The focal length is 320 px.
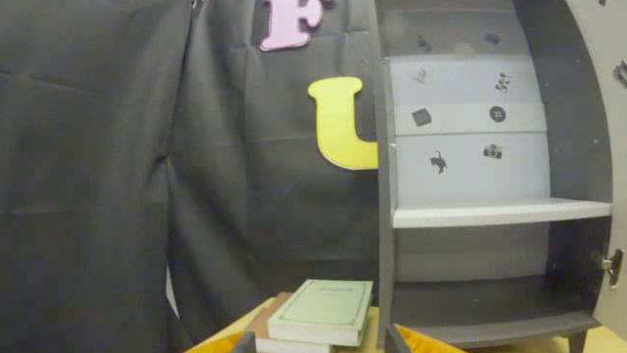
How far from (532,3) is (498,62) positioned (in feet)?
0.700

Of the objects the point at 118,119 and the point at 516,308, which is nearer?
the point at 516,308

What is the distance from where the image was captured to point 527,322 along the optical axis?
377 mm

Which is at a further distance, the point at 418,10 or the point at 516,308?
the point at 418,10

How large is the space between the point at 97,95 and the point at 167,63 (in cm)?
35.4

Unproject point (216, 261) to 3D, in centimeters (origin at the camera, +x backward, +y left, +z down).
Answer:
(-102.0, 34.2, 34.0)

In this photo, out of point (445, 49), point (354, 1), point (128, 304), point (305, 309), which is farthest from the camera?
point (354, 1)

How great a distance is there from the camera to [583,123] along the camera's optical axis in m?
0.411

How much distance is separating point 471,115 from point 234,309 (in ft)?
3.420

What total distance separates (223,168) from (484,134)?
0.795 metres

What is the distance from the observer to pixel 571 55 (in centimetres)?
40.3

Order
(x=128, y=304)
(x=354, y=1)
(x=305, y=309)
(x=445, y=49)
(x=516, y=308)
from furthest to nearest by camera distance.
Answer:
1. (x=354, y=1)
2. (x=128, y=304)
3. (x=445, y=49)
4. (x=305, y=309)
5. (x=516, y=308)

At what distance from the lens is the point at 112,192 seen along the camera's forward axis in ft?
2.692

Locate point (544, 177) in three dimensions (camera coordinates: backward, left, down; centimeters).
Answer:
(-59.6, -55.3, 0.3)

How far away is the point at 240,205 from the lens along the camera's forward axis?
0.991 metres

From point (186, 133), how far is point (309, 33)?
1.952ft

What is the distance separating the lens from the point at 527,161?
612 mm

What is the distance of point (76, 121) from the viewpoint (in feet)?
2.339

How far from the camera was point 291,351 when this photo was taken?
52.6 centimetres

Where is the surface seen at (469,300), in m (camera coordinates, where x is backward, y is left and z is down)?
(-0.518, -0.310, 0.281)

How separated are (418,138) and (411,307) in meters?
0.427

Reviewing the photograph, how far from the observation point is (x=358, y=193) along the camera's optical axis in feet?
2.912

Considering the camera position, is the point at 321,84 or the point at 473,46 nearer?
the point at 473,46
